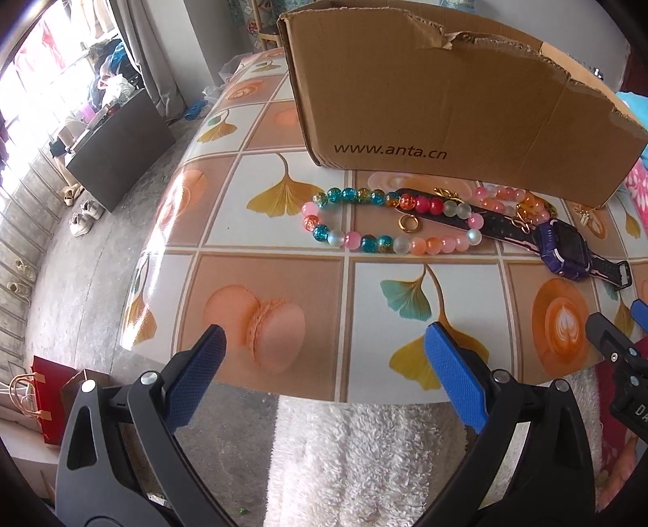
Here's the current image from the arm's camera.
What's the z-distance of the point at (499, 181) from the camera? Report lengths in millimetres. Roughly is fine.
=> about 152 mm
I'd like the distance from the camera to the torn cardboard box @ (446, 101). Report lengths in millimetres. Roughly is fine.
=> about 108 mm
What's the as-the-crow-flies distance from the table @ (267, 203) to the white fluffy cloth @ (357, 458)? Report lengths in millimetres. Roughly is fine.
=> about 172 mm
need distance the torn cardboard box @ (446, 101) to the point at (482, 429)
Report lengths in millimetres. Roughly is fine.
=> about 151 mm
